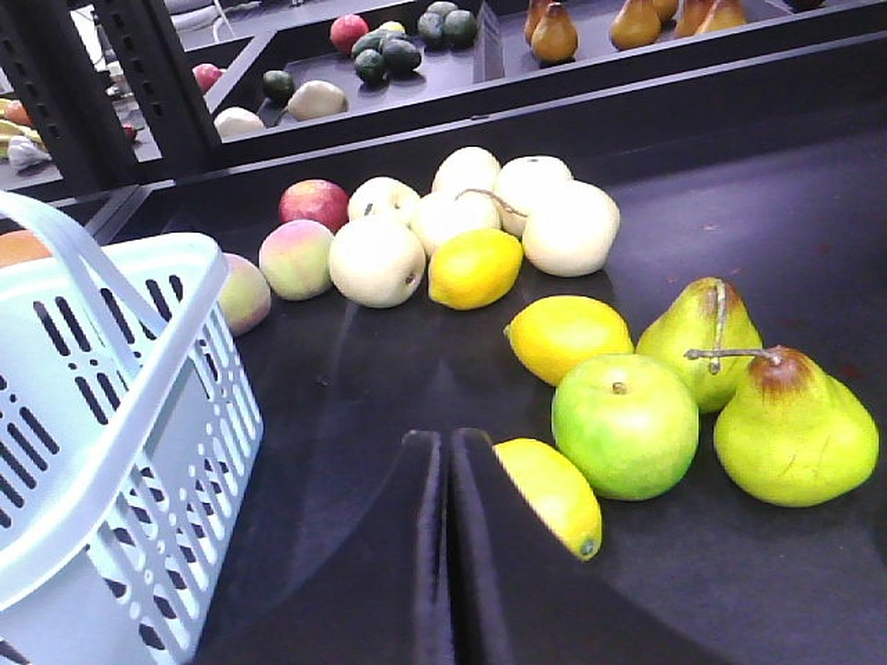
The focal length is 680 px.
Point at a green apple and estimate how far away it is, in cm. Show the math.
Pixel: (627, 424)
Edge pixels: (552, 427), (699, 427)
Span in the image = 699 - 552 = 147 px
Actual span: about 7.7 cm
Distance = focal length * actual span / span in the image = 680 * 7.7 / 147 = 35.6 cm
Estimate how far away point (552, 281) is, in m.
0.600
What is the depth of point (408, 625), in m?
0.063
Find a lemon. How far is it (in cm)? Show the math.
Pixel: (553, 491)
Edge pixels: (517, 439), (599, 546)
Span in the image = sqrt((599 - 517)^2 + (546 - 439)^2) = 135 px
Actual span: about 7.0 cm
Distance = focal length * actual span / span in the image = 680 * 7.0 / 135 = 35.3 cm
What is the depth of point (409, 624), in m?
0.064
